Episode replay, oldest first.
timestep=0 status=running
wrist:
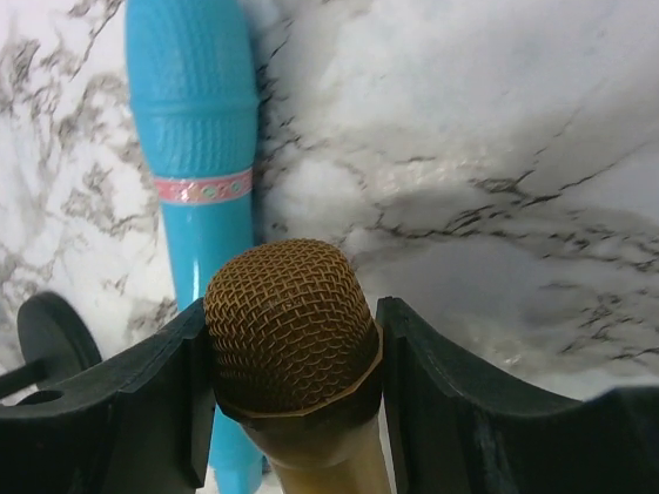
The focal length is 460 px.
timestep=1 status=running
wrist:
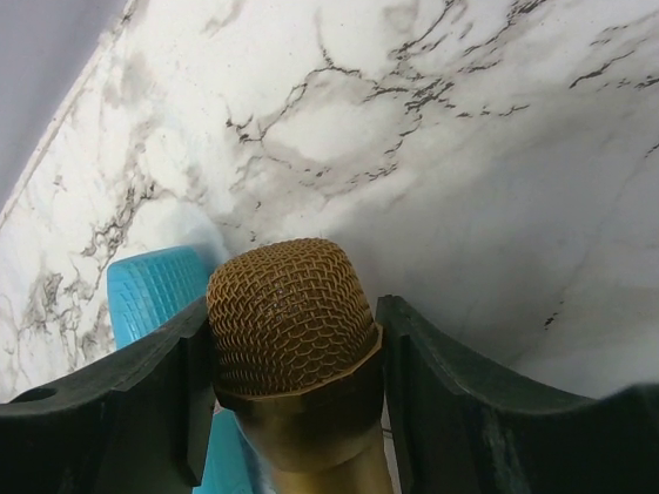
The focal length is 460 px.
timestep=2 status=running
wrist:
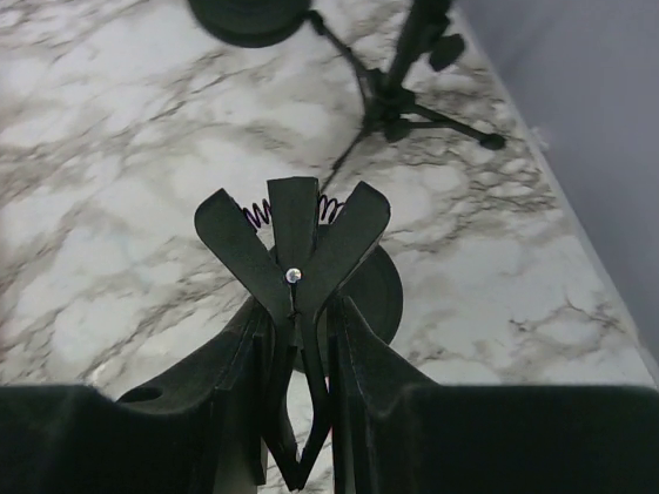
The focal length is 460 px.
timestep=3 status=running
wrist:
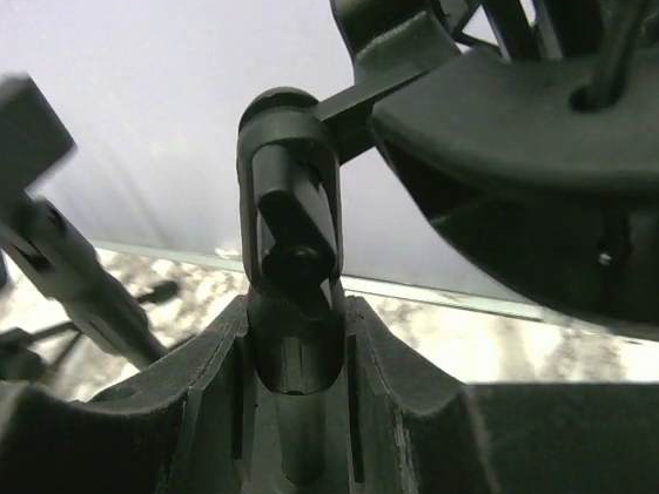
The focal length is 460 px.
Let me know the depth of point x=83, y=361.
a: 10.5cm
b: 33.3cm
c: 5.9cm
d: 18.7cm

b

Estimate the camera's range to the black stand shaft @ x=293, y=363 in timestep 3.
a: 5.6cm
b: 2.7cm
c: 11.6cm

c

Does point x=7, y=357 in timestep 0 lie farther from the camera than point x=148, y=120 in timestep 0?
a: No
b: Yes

b

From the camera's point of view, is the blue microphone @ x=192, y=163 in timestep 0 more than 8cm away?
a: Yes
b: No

a

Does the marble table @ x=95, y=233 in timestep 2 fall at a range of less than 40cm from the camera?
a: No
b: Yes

b

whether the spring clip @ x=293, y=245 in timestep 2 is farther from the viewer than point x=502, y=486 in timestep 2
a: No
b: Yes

b

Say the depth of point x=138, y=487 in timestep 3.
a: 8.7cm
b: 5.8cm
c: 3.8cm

b

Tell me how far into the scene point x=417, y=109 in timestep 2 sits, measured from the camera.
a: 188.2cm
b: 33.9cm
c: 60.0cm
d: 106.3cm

b

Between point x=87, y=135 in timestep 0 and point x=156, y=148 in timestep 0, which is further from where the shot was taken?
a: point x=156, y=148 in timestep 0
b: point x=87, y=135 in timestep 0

b

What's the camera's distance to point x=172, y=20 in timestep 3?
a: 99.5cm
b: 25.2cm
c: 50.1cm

b

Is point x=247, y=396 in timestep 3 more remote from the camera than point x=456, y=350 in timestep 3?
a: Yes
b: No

b

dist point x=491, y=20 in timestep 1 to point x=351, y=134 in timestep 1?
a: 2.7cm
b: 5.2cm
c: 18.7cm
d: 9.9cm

b

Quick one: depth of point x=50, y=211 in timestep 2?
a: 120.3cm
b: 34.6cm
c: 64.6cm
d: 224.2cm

b

